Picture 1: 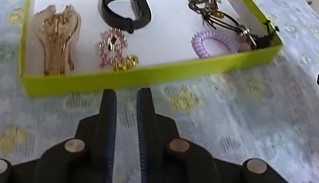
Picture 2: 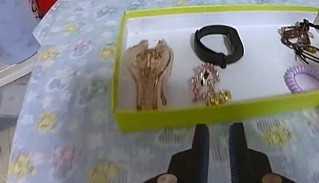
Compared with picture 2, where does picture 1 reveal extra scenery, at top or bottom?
Bottom.
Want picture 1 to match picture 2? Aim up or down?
Up.
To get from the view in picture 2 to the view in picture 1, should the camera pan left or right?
Right.
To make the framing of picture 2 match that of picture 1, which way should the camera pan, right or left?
Right.
